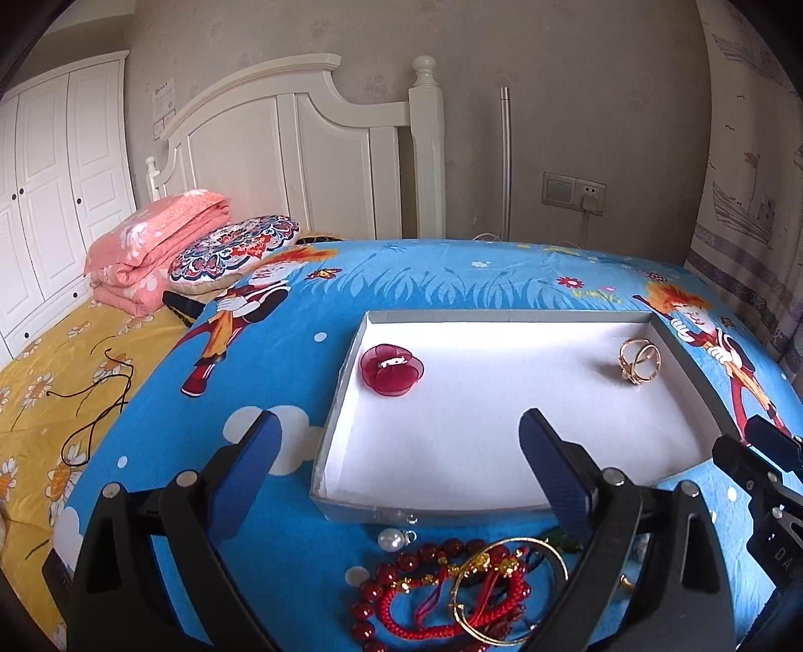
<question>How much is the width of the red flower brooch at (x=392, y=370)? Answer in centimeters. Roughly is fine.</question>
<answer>4 centimeters</answer>
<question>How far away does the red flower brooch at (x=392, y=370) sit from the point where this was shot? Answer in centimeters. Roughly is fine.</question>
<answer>22 centimeters</answer>
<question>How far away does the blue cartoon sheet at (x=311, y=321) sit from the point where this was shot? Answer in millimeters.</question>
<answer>313 millimeters</answer>
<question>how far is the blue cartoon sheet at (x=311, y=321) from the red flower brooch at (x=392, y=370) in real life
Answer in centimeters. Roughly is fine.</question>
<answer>14 centimeters</answer>
